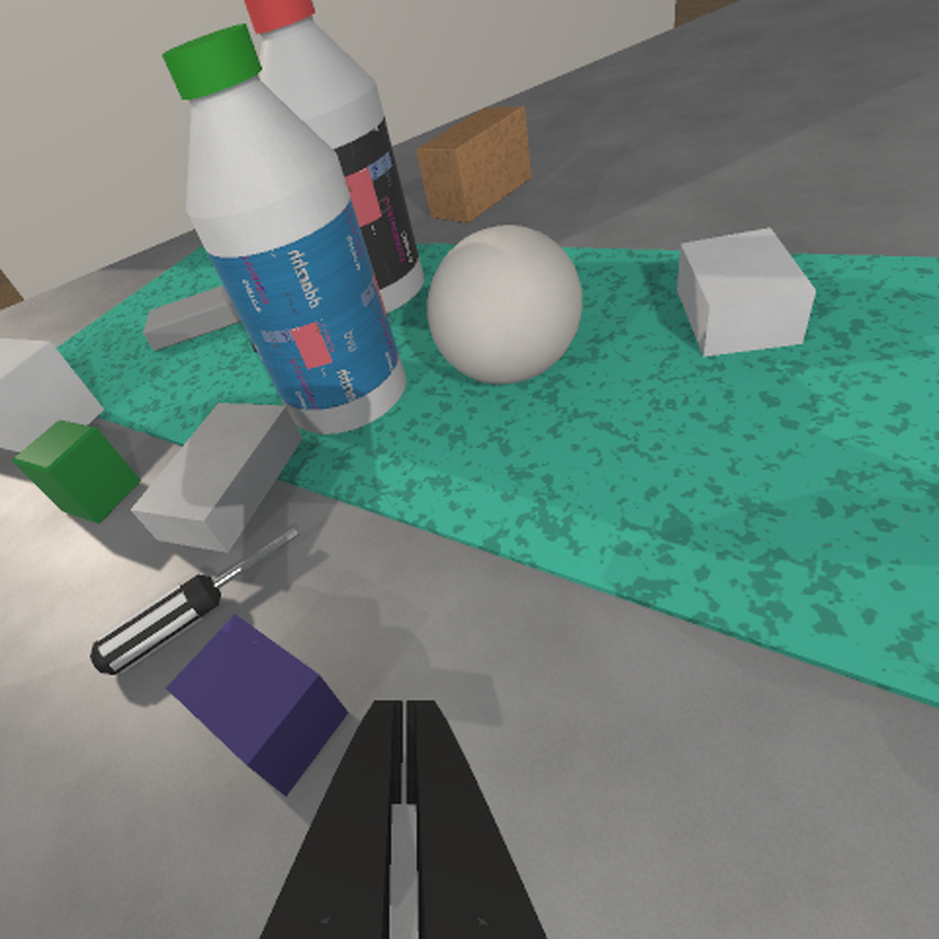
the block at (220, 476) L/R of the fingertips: left
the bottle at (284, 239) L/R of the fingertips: left
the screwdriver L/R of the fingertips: left
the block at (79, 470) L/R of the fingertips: left
